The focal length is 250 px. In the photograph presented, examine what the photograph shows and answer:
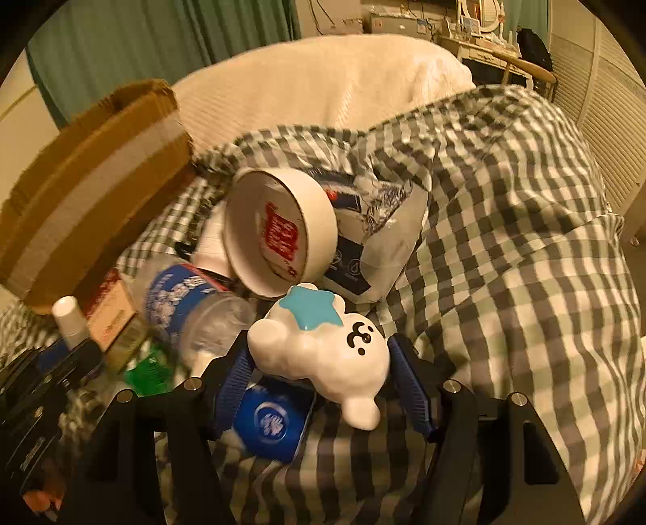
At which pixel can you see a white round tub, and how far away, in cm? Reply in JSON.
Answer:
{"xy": [279, 234], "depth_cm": 17.3}

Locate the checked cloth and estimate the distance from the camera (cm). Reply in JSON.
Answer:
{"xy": [505, 242], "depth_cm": 12.6}

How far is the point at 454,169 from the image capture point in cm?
15.2

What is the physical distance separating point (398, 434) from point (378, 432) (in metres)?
0.011

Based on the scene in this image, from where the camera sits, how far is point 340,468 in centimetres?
9.4

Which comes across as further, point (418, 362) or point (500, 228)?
point (500, 228)

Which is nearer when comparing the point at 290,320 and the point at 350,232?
the point at 290,320

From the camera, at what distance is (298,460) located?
0.108 m

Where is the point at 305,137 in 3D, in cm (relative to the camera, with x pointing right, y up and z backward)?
(-1.8, 13.8, -23.0)

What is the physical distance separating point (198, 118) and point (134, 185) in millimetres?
201

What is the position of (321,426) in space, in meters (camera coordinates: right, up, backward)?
(-0.001, -0.088, -0.122)

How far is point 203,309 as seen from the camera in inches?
5.24

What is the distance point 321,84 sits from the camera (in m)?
0.309

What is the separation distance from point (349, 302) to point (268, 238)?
7.6cm

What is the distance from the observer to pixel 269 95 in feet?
1.016

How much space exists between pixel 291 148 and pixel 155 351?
0.714ft

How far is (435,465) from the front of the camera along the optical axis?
0.141 feet

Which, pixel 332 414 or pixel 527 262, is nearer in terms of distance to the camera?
pixel 527 262

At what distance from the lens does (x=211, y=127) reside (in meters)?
0.307

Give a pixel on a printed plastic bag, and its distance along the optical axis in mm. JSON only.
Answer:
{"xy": [380, 226], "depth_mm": 127}

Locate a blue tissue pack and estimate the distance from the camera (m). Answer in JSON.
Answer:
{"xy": [275, 420], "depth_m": 0.118}
